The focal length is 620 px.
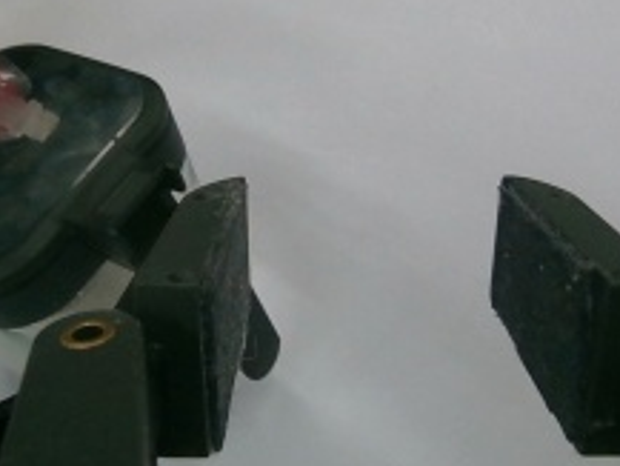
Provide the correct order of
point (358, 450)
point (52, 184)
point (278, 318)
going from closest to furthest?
1. point (52, 184)
2. point (358, 450)
3. point (278, 318)

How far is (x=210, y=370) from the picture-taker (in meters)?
0.075

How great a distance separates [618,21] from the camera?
281 mm

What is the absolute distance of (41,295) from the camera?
0.482ft

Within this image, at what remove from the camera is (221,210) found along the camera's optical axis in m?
0.094

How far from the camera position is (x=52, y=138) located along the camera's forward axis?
163 millimetres

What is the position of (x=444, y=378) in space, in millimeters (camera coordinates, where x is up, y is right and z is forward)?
(-45, 42, 197)

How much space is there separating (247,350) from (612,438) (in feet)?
0.437

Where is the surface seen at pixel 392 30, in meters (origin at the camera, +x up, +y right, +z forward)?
(0.102, 0.042, 0.307)

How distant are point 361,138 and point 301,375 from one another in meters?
0.108

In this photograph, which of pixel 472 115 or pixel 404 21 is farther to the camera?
pixel 404 21

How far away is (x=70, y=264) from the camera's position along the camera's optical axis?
0.150 metres

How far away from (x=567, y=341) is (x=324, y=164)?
189 millimetres

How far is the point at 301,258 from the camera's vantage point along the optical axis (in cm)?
23.3

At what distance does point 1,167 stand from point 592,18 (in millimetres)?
263

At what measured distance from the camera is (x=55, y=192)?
15.1 cm

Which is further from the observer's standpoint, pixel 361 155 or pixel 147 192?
pixel 361 155

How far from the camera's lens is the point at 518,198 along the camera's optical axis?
0.091m

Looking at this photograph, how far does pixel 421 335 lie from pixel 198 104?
0.524 ft

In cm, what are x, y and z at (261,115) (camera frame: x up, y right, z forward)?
(5.4, -2.2, 28.5)

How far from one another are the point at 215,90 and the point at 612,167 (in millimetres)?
181

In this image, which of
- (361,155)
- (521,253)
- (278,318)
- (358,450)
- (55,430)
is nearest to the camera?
(55,430)

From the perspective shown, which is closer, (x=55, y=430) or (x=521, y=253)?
(x=55, y=430)
